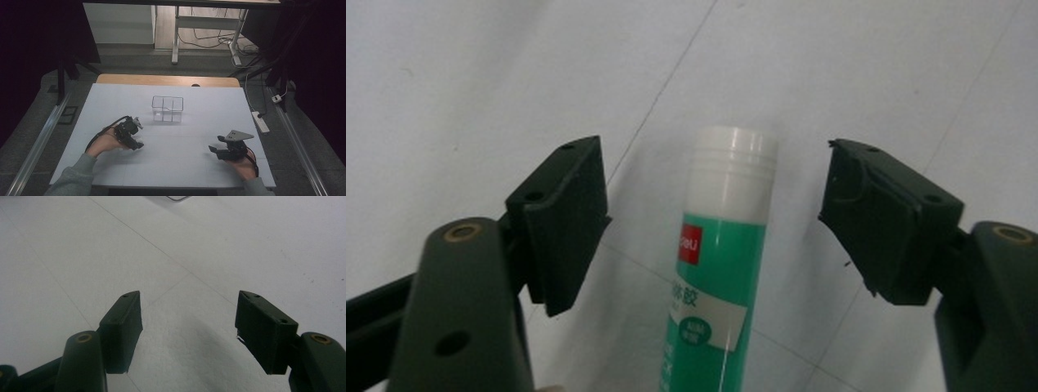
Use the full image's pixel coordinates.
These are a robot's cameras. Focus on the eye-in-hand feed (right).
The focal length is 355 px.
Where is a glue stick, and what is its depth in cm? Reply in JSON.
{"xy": [716, 279], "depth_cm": 9.5}
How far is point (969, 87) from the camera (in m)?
0.121
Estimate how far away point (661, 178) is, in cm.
12.1
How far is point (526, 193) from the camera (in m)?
0.075
